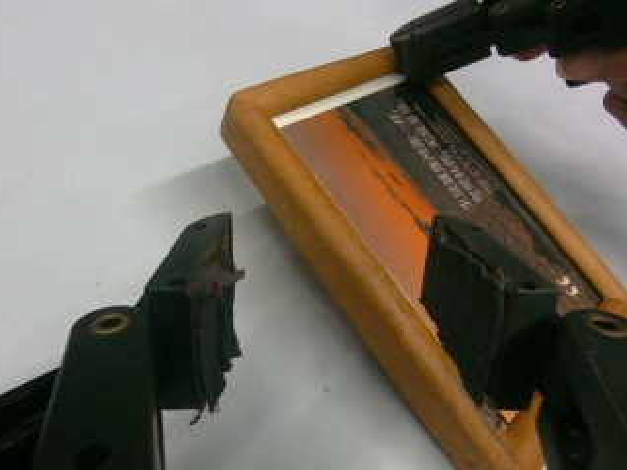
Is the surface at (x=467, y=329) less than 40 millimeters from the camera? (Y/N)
N

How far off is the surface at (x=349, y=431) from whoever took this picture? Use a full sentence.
Looking through the camera, the surface at (x=349, y=431) is about 154 millimeters away.

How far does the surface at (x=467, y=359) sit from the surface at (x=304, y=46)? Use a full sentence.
The estimated distance from the surface at (x=467, y=359) to the surface at (x=304, y=46) is 292 millimeters.

